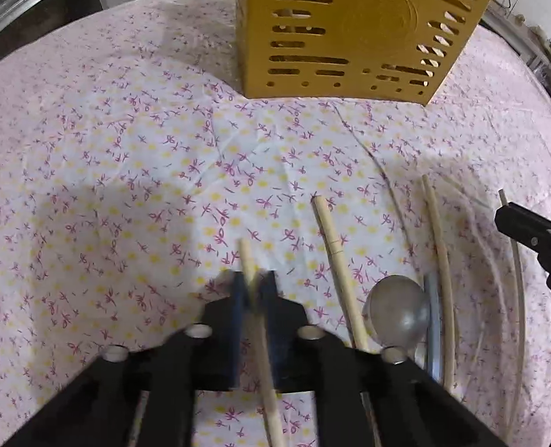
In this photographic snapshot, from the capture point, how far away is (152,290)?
11.8 cm

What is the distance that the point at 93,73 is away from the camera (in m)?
0.154

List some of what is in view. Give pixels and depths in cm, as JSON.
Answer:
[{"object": "metal spoon", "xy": [397, 307], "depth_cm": 12.6}, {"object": "yellow slotted utensil holder", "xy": [354, 18], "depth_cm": 11.1}, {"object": "wooden chopstick", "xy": [249, 269], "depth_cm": 12.8}]

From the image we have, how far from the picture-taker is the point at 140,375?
6.2 cm

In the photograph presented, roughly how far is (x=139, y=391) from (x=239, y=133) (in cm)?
13.7

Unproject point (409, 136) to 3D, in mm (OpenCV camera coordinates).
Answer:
(95, -60, 167)

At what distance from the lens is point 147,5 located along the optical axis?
0.193 meters

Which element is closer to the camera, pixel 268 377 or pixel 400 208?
pixel 268 377

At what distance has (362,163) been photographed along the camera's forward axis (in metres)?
0.154

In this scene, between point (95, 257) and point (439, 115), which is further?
point (439, 115)

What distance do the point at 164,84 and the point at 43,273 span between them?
14.4 centimetres

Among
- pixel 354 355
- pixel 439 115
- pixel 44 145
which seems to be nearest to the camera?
pixel 354 355

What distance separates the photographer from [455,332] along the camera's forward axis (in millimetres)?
127

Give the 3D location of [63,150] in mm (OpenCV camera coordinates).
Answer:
(-138, -47, 132)

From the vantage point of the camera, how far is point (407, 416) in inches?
1.83

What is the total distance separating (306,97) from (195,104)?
0.244 feet

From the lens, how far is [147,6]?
19.3 centimetres

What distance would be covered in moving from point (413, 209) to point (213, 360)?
0.137 m
